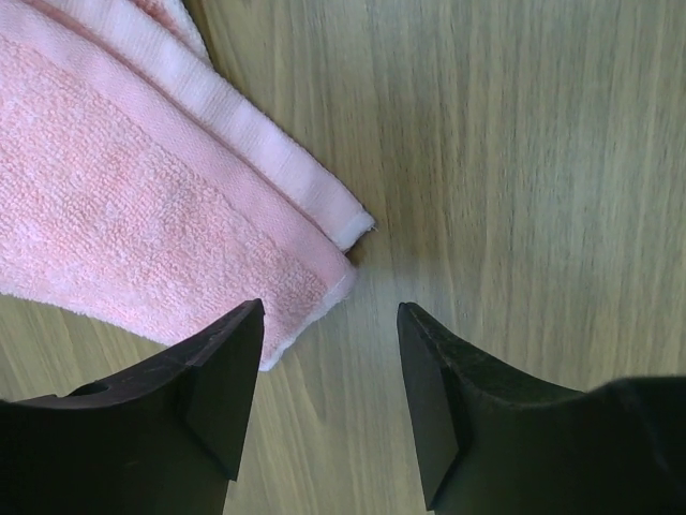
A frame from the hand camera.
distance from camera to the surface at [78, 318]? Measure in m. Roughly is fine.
0.23 metres
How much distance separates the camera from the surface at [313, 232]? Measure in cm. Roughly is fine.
17 centimetres
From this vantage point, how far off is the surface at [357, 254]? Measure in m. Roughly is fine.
0.18 metres
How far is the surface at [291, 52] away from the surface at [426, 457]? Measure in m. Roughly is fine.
0.14 metres
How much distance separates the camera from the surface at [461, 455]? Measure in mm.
73 millimetres
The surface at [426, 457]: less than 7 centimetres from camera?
No
